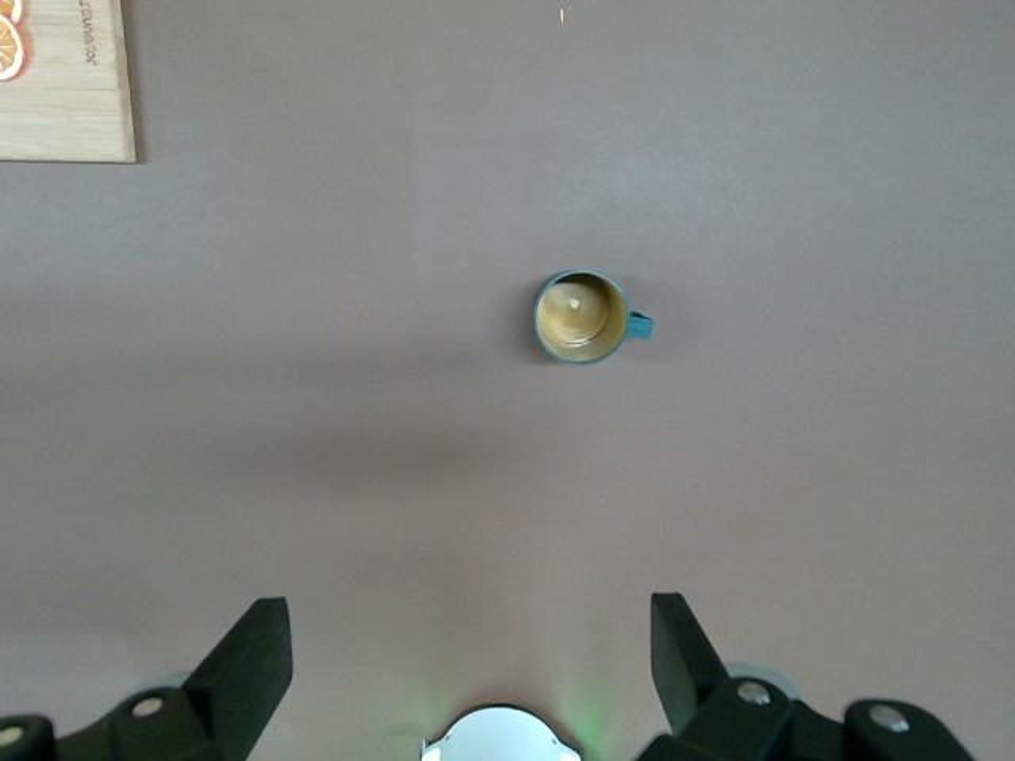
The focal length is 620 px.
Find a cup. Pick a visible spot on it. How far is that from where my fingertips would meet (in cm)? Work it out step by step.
Where the fingertips would meet: pixel (471, 606), depth ≈ 16.4 cm
Cup: pixel (582, 316), depth ≈ 61.3 cm
Ahead = object depth − fingertip depth = 61.3 − 16.4 = 44.9 cm
Right of the fingertips ≈ 8.2 cm
Down from the fingertips ≈ -12.6 cm
Total distance = √(ahead² + right² + down²) = √(44.9² + 8.2² + (-12.6)²) = 47.3 cm
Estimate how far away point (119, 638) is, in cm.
72.1
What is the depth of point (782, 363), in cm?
62.4
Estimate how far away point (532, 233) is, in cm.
60.8
